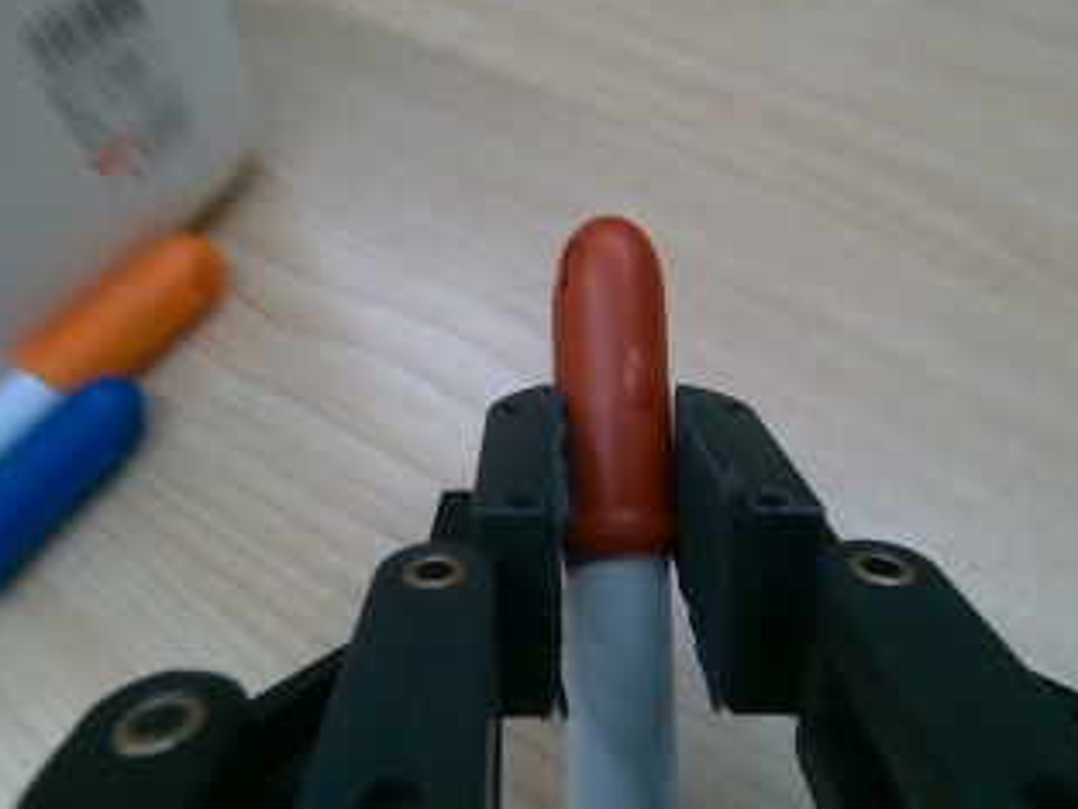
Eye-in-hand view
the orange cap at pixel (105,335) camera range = 15.7 cm
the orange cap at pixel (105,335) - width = 1.9 cm
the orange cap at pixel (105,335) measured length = 4.4 cm
